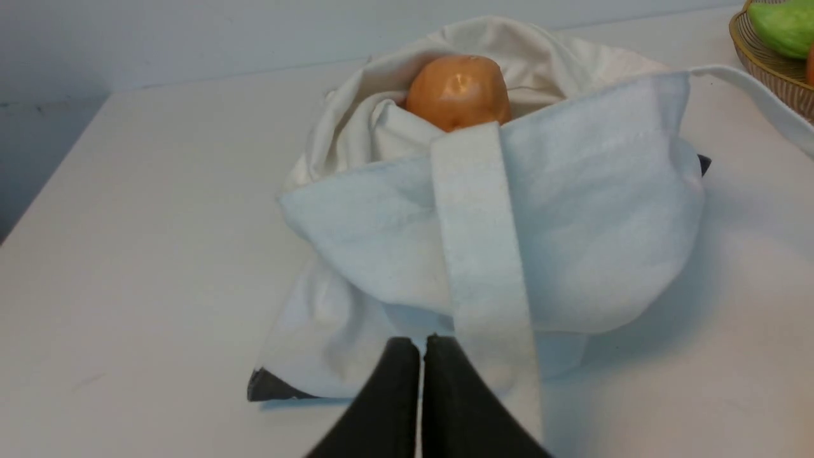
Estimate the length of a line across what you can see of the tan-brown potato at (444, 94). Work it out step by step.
True size ~ 5.5 cm
Edges: (404, 100), (506, 85)
Size in the image = sqrt((506 - 404)**2 + (100 - 85)**2) = 103 px
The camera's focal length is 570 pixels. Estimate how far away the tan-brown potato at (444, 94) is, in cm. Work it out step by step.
Distance = focal length * true size / size in the image = 570 * 5.5 / 103 = 30.4 cm
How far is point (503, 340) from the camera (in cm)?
20.0
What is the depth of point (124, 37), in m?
0.537
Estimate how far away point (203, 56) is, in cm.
55.2
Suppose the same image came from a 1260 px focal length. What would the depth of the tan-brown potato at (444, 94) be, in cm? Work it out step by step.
Distance = focal length * true size / size in the image = 1260 * 5.5 / 103 = 67.3 cm
